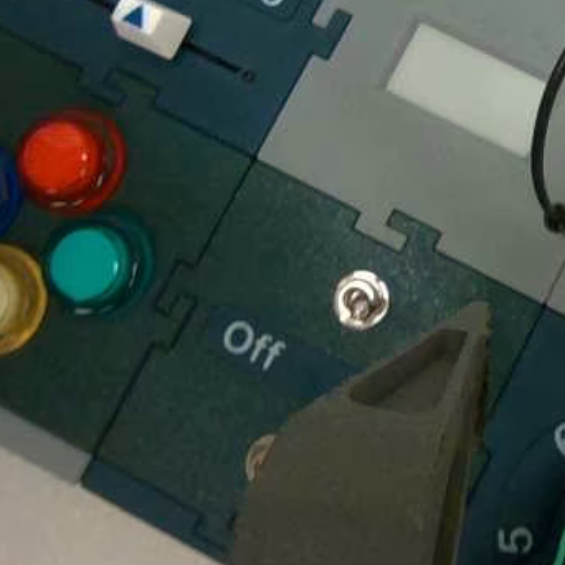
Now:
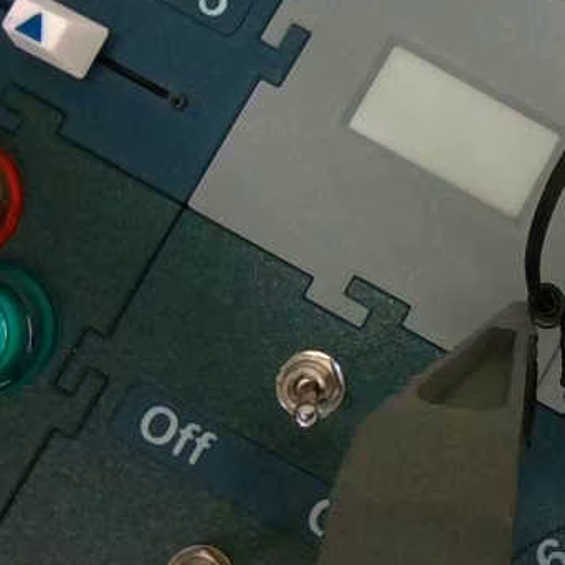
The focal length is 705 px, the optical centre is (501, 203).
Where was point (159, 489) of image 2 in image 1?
[240, 390]
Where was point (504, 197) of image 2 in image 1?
[514, 141]
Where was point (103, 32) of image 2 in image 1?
[187, 21]
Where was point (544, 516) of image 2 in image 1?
[559, 396]
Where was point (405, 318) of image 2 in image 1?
[437, 242]
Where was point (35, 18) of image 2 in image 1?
[137, 10]
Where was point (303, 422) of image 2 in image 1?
[355, 330]
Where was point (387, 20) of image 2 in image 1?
[413, 2]
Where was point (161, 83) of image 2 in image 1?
[233, 61]
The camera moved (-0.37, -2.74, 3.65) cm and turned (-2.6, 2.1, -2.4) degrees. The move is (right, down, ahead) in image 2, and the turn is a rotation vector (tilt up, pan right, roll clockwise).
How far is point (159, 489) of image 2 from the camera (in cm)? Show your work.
Same point in image 1: (240, 390)
Lens distortion: small
Corrected for the turn = (240, 390) rotated by (2.6, -2.1, 2.4) degrees = (206, 347)
Parallax in y = 347 - 489 = -142 px
Pixels from centre = 347 - 203 = 144 px
Depth = (focal length * move down - pixels from centre * move ahead) / parallax = (705 * (-2.74) - 144 * 3.65) / (-142) = (-1931.7 - 525.6) / (-142) = -2457.3 / (-142) = 17.3 cm
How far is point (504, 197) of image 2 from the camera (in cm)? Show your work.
Same point in image 1: (514, 141)
Lens distortion: small
Corrected for the turn = (514, 141) rotated by (2.6, -2.1, 2.4) degrees = (491, 109)
Parallax in y = 109 - 197 = -88 px
Pixels from centre = 109 - 203 = -94 px
Depth = (focal length * move down - pixels from centre * move ahead) / parallax = (705 * (-2.74) - (-94) * 3.65) / (-88) = (-1931.7 - (-343.1)) / (-88) = -1588.6 / (-88) = 18.1 cm
